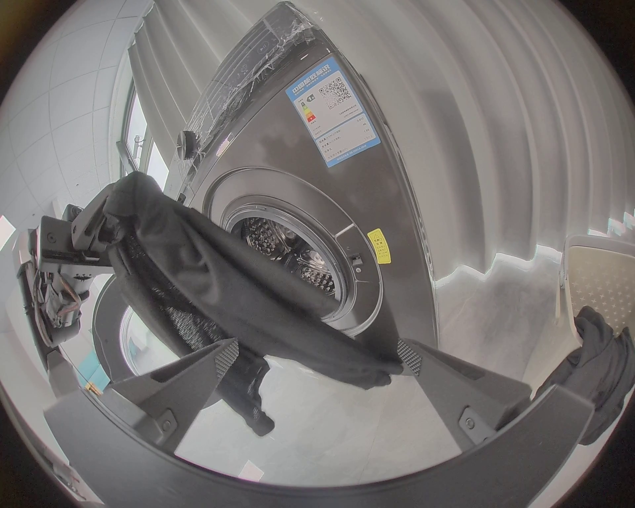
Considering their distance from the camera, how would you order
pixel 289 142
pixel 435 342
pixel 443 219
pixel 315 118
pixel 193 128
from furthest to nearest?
pixel 443 219 → pixel 435 342 → pixel 193 128 → pixel 289 142 → pixel 315 118

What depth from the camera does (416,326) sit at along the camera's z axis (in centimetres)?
28.0

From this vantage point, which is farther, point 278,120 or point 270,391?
point 270,391

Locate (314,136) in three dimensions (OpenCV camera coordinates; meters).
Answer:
(-0.004, -0.135, 0.173)

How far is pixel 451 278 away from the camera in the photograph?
2.048 ft

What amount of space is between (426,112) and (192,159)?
0.656 meters

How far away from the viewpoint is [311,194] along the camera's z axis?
0.226 m

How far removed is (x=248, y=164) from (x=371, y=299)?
0.987 feet

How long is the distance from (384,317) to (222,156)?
406 mm

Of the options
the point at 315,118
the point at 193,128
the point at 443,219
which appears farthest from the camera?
the point at 443,219

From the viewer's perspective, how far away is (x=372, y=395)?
0.428 meters

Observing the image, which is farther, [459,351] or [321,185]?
[459,351]

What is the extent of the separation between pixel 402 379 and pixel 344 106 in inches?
25.85

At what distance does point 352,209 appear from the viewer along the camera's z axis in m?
0.211

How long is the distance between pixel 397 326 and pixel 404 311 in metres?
0.052

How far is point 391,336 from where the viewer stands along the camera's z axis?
32.8cm

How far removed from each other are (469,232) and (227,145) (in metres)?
0.788

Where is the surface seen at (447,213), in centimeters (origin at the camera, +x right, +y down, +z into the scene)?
(47.6, -15.0, 53.3)

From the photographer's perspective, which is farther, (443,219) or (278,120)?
(443,219)

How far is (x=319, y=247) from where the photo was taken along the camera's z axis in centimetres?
27.5

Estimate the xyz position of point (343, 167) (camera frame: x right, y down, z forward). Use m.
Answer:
(0.029, -0.099, 0.183)

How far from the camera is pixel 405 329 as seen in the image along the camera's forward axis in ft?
0.976

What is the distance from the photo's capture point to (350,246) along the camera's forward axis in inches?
9.93
